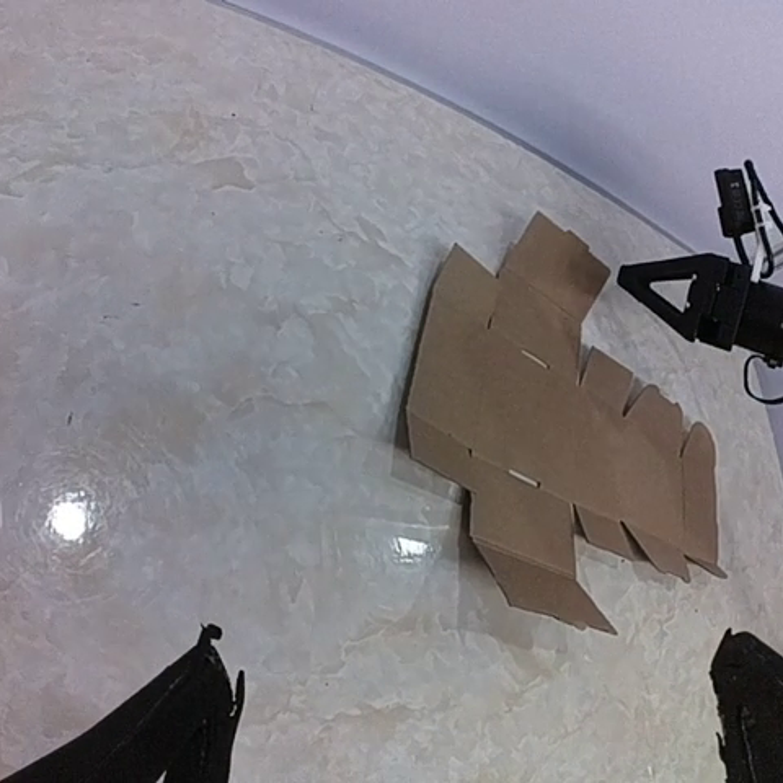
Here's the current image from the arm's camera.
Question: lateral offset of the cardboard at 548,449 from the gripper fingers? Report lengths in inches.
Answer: 2.5 in to the right, approximately.

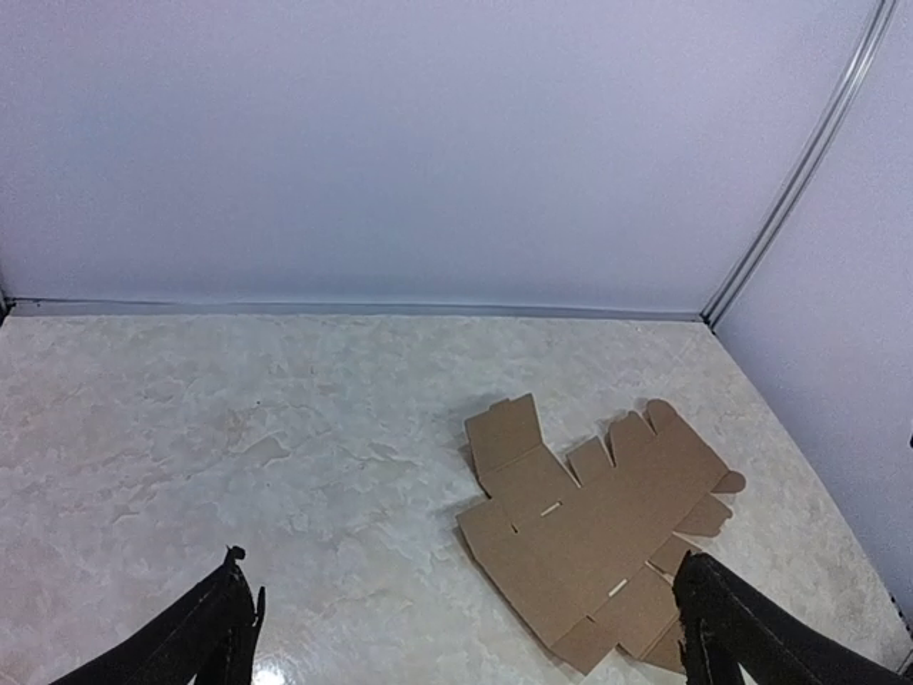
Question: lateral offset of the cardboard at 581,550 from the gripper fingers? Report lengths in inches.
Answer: 4.7 in to the right, approximately.

